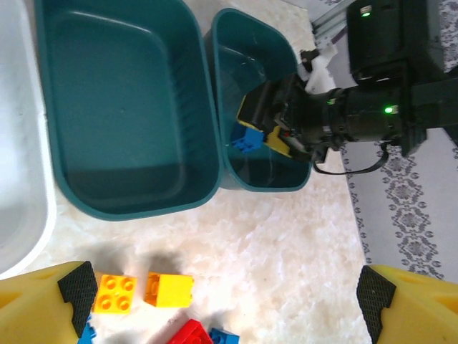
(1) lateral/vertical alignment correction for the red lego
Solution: 37 mm left, 212 mm down
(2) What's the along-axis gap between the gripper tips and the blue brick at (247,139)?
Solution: 299 mm
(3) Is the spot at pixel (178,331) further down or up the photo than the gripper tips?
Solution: down
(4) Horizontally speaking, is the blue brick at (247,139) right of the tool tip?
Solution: yes
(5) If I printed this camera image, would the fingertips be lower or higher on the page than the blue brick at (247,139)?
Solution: lower
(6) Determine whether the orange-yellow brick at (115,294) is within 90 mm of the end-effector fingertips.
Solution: no
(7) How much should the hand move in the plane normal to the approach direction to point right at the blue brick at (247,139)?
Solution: 28 mm right, 54 mm down
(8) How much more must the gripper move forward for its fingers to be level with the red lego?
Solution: 125 mm
